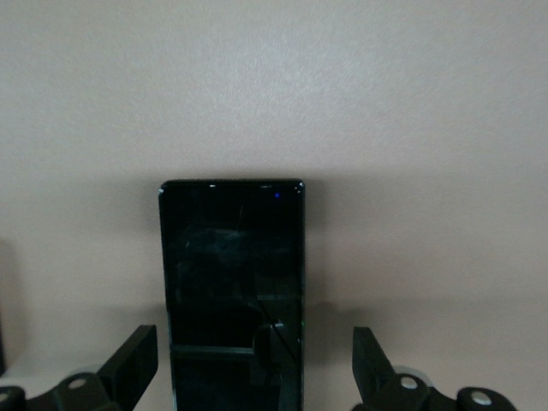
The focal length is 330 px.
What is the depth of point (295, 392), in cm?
15.8
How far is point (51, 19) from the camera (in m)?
0.149
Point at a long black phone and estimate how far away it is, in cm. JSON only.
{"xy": [233, 291], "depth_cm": 15.0}
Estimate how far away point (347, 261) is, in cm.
17.1
